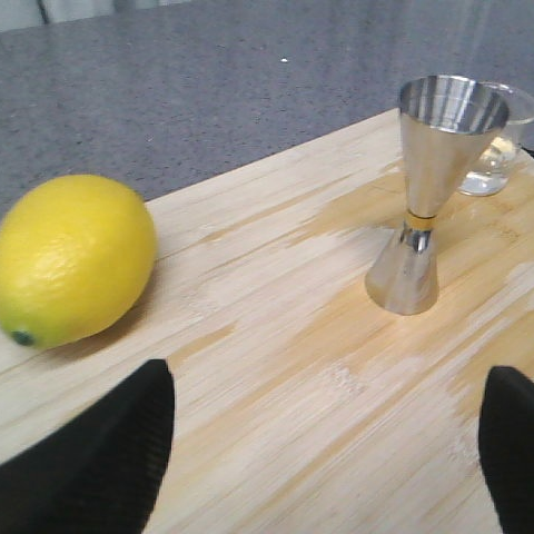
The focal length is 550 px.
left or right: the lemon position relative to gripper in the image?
left
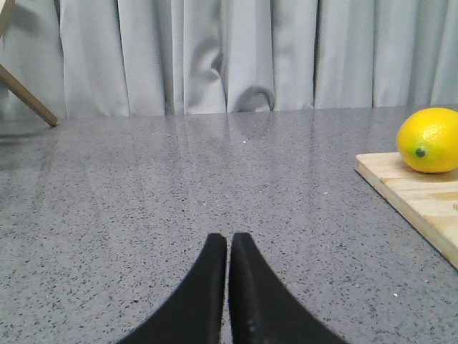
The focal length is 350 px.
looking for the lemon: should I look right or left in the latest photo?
right
